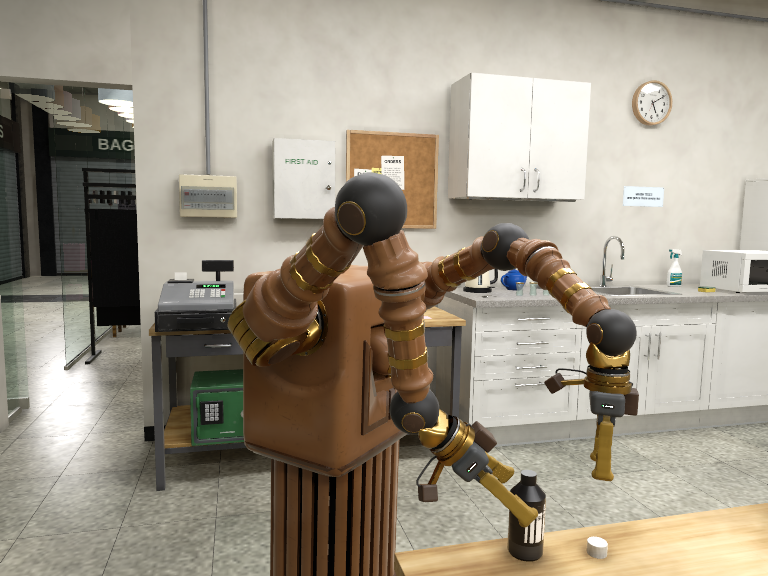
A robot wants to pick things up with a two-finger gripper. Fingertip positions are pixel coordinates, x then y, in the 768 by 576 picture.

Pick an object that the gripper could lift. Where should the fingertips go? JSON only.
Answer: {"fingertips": [[580, 547], [614, 555]]}

